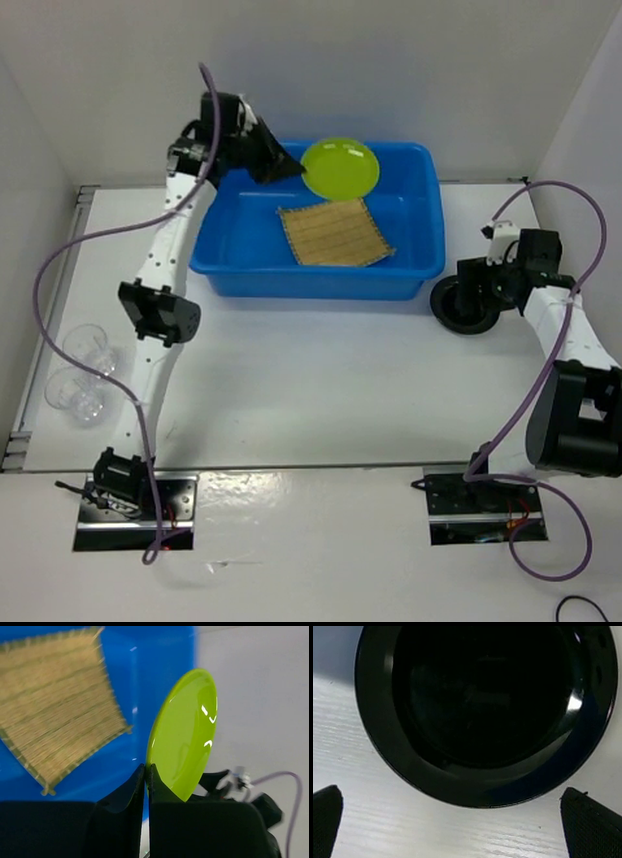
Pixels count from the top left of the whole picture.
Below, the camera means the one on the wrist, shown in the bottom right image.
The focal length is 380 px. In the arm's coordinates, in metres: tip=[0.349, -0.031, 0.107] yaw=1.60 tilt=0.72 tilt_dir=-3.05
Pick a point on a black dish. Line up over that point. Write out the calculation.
Black dish: pixel (487, 673)
Going straight down, the gripper lands at: (463, 756)
Error right in the image ≈ 0.013 m
Error up in the image ≈ 0.050 m
Image right, in the arm's axes = (cos(yaw), sin(yaw)) = (cos(1.60), sin(1.60)) = (-0.029, 1.000)
Image up, in the arm's axes = (-sin(yaw), cos(yaw)) = (-1.000, -0.029)
Move = error right * image right + error up * image up = 0.013 * (-0.029, 1.000) + 0.050 * (-1.000, -0.029) = (-0.050, 0.012) m
Goal = tip + move = (0.349, -0.031) + (-0.050, 0.012) = (0.299, -0.019) m
Length of the move = sqrt((-0.050)^2 + 0.012^2) = 0.051 m
Lined up before the move (within 0.02 m)? 0.051 >= 0.02, so no
